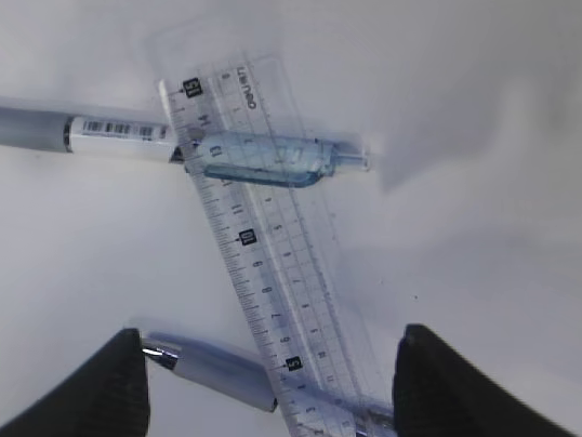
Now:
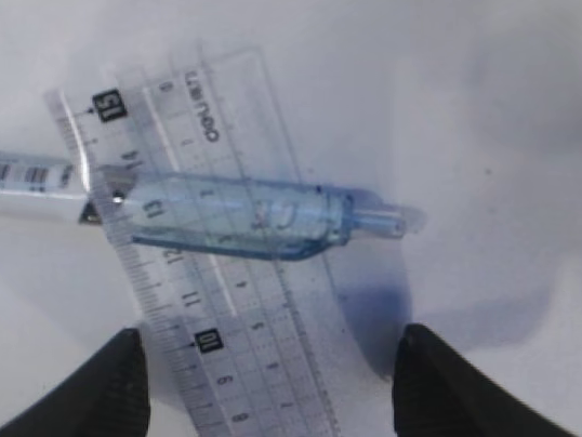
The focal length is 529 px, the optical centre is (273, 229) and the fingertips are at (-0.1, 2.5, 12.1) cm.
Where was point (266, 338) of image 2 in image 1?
[283, 235]
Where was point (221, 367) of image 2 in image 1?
[255, 255]
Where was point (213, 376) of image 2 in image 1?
[250, 261]
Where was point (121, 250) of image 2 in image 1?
[195, 178]
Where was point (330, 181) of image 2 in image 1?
[323, 136]
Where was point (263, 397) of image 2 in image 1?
[282, 276]
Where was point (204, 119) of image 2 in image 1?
[248, 95]
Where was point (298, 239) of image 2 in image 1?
[303, 171]
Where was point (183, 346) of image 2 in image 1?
[231, 241]
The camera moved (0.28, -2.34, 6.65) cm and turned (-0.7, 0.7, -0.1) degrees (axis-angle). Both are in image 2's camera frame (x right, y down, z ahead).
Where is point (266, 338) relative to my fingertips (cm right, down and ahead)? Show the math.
In image 1: (283, 235)
Lens distortion: small
With the camera's turn undone = (283, 235) rotated by (0.7, -0.7, 0.1) degrees = (277, 229)
Disparity in y = 229 − 338 = -109 px
Pixels from centre = 229 − 229 = 0 px
Depth = (focal length × move down − pixels from centre × move ahead) / disparity = (529 × (-2.34) − 0 × 6.65) / (-109) = (-1237.86 − 0) / (-109) = -1237.86 / (-109) = 11.4 cm
Right of the camera = (x − centre x) × depth / focal length = (266 − 273) × 11.4 / 529 = -0.2 cm
Down from the camera = (y − centre y) × depth / focal length = (338 − 229) × 11.4 / 529 = 2.3 cm
Offset = (right, down, depth) − fingertips = (-0.2, 2.3, 11.4) − (-0.1, 2.5, 12.1) = (-0.1, -0.2, -0.7) cm
Between the fingers? yes
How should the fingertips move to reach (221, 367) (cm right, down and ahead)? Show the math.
In image 1: (255, 255)
Lens distortion: small
With the camera's turn undone = (255, 255) rotated by (0.7, -0.7, 0.1) degrees = (248, 248)
Disparity in y = 248 − 367 = -119 px
Pixels from centre = 248 − 229 = 19 px
Depth = (focal length × move down − pixels from centre × move ahead) / disparity = (529 × (-2.34) − 19 × 6.65) / (-119) = (-1237.86 − 126.35) / (-119) = -1364.21 / (-119) = 11.5 cm
Right of the camera = (x − centre x) × depth / focal length = (221 − 273) × 11.5 / 529 = -1.1 cm
Down from the camera = (y − centre y) × depth / focal length = (367 − 229) × 11.5 / 529 = 3.0 cm
Offset = (right, down, depth) − fingertips = (-1.1, 3.0, 11.5) − (-0.1, 2.5, 12.1) = (-1.0, 0.5, -0.6) cm
Between the fingers? yes
